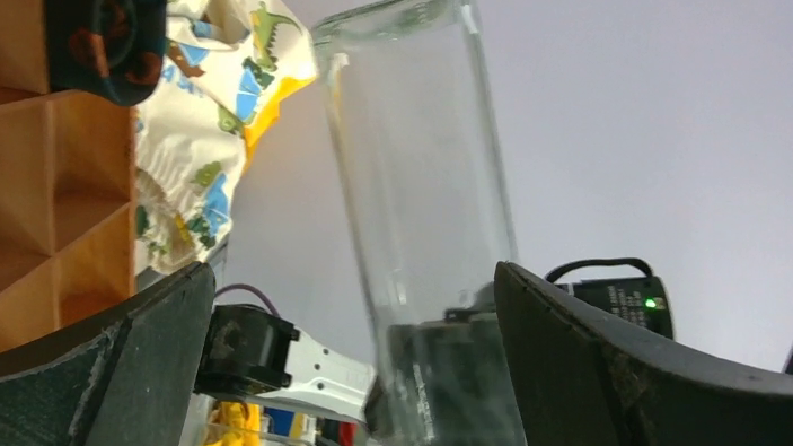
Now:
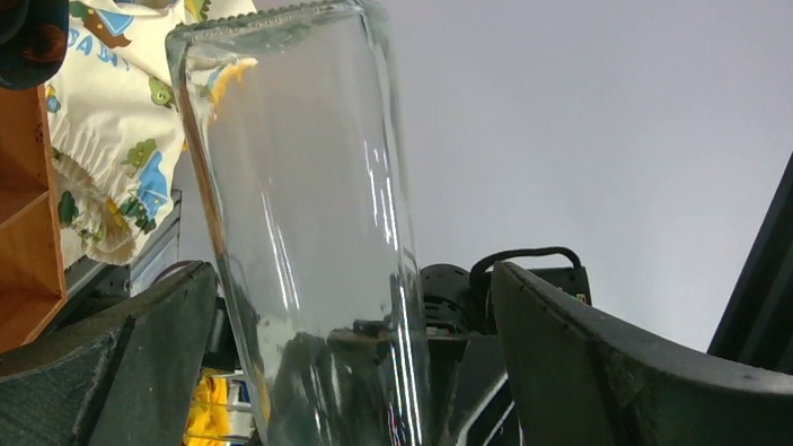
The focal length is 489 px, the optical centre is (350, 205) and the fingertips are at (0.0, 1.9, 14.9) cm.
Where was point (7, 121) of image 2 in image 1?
[100, 138]
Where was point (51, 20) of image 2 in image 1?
[151, 49]
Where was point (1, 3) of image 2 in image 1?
[112, 33]
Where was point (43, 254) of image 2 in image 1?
[118, 261]
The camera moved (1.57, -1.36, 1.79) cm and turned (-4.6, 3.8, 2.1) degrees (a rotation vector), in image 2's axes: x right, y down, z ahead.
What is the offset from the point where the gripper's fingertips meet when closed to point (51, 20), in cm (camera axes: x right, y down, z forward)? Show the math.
Same point in image 1: (151, 49)
Lens distortion: small
Corrected for the turn = (151, 49) rotated by (4.6, -3.8, -2.1) degrees = (99, 7)
Disparity in x = 99 - 51 = 48 px
Pixels from centre = 99 - 350 = -251 px
Depth = (focal length · move right - pixels from centre · move ahead) / disparity = (489 · 1.57 - (-251) · 1.79) / 48 = (767.73 - (-449.29)) / 48 = 1217.02 / 48 = 25.4 cm
Right of the camera ≈ -15.8 cm
Down from the camera ≈ -9.7 cm
From the fingertips = (right, down, depth) - fingertips = (-15.8, -9.7, 25.4) - (0.0, 1.9, 14.9) = (-15.8, -11.6, 10.5) cm
Between the fingers? no
